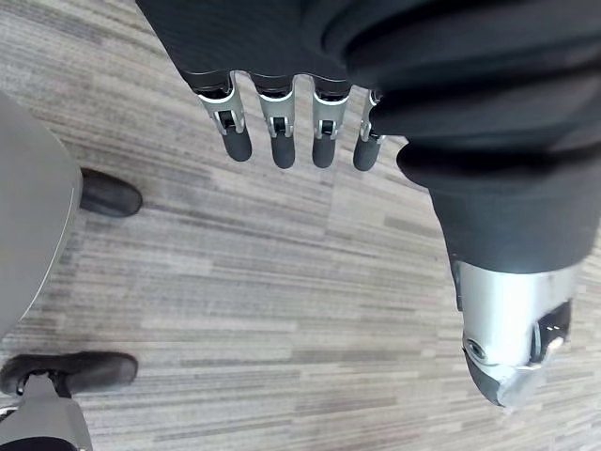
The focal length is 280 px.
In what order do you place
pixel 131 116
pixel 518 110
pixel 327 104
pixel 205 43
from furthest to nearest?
pixel 131 116, pixel 327 104, pixel 205 43, pixel 518 110

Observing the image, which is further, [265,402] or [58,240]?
[265,402]

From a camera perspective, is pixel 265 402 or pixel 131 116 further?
pixel 265 402

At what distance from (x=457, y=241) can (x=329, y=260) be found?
1.879 feet

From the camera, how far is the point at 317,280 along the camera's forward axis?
0.661m

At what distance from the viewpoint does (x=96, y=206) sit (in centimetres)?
46.5

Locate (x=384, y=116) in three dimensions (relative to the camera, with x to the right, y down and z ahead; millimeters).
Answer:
(20, -30, 73)

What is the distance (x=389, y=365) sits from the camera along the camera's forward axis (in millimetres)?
767

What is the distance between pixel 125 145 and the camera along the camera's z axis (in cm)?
49.3

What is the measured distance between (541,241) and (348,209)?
0.590m

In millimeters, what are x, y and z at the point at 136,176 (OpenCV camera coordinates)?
(-305, -102, 506)

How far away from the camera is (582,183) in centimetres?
6.4

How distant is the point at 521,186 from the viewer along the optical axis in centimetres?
6.5

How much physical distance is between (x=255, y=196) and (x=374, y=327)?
450 mm

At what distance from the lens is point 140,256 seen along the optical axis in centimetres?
52.1

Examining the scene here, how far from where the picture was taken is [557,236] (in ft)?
0.259

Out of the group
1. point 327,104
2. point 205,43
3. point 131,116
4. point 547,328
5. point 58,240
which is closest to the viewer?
point 205,43

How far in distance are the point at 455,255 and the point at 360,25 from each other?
81mm

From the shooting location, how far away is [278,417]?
0.662 meters

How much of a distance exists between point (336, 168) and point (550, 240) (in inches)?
22.89

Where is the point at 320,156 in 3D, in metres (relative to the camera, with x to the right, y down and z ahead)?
(0.009, -0.054, 0.199)

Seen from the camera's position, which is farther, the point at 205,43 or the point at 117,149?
the point at 117,149

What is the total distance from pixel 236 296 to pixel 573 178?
58.9cm
